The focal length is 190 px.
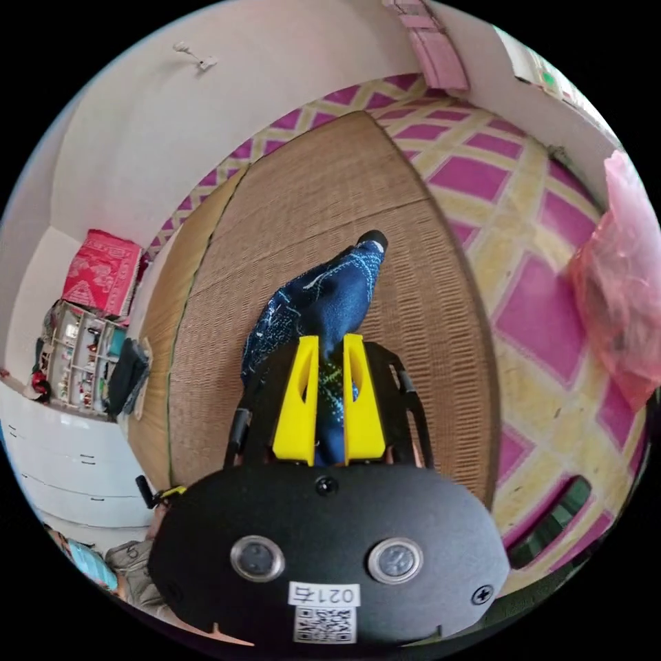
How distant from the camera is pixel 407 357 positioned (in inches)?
14.37
